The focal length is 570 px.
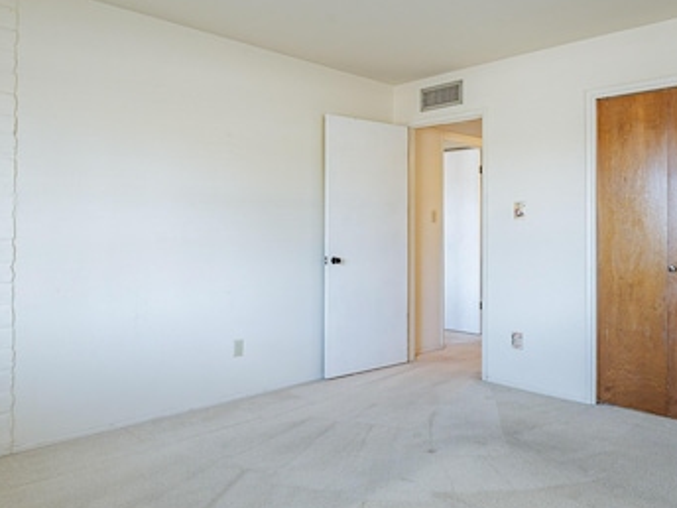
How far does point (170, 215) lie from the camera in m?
3.92

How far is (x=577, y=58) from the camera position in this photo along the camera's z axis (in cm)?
378

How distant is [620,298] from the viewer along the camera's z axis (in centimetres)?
363

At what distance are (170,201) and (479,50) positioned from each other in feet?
8.06

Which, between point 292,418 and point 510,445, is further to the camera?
point 292,418

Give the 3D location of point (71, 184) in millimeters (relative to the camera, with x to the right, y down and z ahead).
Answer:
(-1519, -422, 3539)

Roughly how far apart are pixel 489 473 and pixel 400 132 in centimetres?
315

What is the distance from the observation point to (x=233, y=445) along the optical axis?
10.9 feet

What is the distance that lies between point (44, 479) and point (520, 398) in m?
2.88

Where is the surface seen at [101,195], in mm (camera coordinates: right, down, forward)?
(-1395, -365, 3642)

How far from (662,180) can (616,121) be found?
517 millimetres

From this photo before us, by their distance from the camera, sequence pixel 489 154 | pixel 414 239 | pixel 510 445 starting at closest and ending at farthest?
pixel 510 445, pixel 489 154, pixel 414 239

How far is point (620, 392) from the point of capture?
367 centimetres

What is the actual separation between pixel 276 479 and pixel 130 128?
7.51ft

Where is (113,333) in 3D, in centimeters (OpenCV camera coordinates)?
(-133, 47, 372)

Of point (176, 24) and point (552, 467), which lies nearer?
point (552, 467)

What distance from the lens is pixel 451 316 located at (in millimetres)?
6880

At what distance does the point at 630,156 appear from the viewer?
3.53 m

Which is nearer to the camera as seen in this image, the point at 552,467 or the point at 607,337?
the point at 552,467

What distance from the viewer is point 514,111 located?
13.8ft

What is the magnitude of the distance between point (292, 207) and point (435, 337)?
2.17m

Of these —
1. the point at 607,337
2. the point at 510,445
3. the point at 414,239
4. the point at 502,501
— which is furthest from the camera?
the point at 414,239

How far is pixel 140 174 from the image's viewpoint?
3.78 meters
